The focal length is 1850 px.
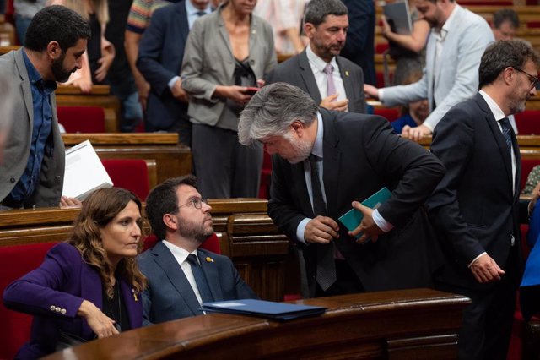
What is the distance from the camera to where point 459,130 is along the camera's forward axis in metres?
5.66

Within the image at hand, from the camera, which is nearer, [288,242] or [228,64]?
[288,242]

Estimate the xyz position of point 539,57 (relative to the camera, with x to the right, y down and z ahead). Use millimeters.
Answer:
(870, -396, 5961)

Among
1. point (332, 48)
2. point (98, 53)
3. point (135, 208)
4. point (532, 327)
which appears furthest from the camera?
point (98, 53)

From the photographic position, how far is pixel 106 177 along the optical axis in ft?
20.2

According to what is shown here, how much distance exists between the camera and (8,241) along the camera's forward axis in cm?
509

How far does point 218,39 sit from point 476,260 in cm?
291

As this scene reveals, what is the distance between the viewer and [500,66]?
578cm

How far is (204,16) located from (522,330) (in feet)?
9.31

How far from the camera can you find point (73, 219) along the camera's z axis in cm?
536

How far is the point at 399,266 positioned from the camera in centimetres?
532

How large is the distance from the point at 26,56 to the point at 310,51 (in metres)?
2.09

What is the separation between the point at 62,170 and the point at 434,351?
1.70 metres

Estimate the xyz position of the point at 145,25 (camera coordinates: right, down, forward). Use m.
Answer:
(-0.67, -0.83, 9.90)

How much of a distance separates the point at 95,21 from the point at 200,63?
167 centimetres

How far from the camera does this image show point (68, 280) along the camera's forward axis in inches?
175

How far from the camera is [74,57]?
218 inches

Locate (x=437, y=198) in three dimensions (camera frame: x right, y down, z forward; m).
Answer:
(0.51, 0.06, 5.61)

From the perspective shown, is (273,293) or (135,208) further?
(273,293)

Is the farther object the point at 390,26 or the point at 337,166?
the point at 390,26

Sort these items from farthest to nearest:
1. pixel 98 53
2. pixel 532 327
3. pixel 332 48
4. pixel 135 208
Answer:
pixel 98 53 → pixel 332 48 → pixel 532 327 → pixel 135 208

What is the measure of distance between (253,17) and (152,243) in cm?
282

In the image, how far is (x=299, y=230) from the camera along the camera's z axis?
535cm
